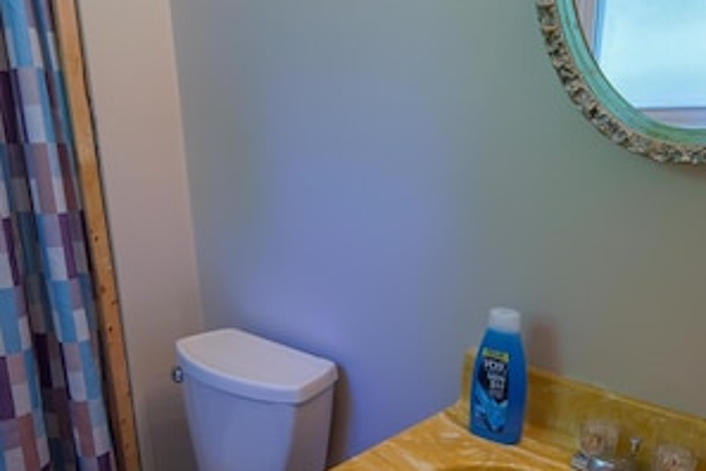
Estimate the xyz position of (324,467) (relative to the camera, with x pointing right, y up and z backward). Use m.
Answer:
(-0.07, -0.53, -1.38)

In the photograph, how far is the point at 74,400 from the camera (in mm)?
1498

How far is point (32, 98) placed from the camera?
1410mm

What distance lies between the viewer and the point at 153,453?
168cm

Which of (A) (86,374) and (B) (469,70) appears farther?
(A) (86,374)

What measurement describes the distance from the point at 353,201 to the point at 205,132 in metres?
0.51

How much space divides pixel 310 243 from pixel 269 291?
0.20 metres

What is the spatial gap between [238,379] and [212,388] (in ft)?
0.28

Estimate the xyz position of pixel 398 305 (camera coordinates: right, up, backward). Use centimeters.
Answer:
(8, -14, -122)

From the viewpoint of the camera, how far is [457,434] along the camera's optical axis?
1.04 metres

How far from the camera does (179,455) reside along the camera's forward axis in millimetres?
1726

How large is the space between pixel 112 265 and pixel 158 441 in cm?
51

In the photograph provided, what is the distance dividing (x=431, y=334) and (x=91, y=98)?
95cm

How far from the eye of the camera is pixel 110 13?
151 centimetres

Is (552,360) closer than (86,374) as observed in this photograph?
Yes

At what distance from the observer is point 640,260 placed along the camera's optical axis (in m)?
0.93

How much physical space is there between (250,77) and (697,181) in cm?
90

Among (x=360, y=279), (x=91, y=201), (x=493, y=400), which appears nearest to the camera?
(x=493, y=400)

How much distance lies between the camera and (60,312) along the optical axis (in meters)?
1.47

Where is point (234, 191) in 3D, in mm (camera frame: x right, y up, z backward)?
(-285, 93, -1530)

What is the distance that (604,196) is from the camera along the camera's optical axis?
954mm

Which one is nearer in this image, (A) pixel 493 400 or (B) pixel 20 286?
(A) pixel 493 400

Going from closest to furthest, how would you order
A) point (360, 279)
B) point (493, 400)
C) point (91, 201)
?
point (493, 400)
point (360, 279)
point (91, 201)
